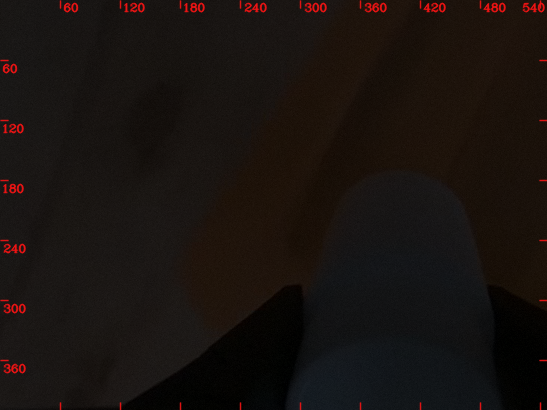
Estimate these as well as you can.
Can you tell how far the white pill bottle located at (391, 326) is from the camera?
74 millimeters.
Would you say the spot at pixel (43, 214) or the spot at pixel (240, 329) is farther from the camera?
The spot at pixel (43, 214).
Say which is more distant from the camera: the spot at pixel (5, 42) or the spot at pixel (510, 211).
The spot at pixel (5, 42).
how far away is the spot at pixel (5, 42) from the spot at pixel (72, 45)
25 millimeters.
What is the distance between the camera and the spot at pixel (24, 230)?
204 millimeters.
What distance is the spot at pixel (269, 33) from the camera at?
179 millimeters.
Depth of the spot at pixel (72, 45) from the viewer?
193 millimeters.
